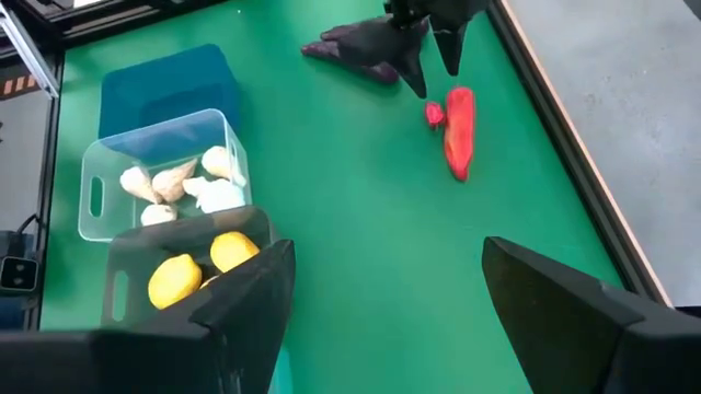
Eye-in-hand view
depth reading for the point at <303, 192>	517 mm
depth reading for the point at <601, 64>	1449 mm
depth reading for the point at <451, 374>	411 mm
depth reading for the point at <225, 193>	478 mm
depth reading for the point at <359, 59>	396 mm
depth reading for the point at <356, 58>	398 mm
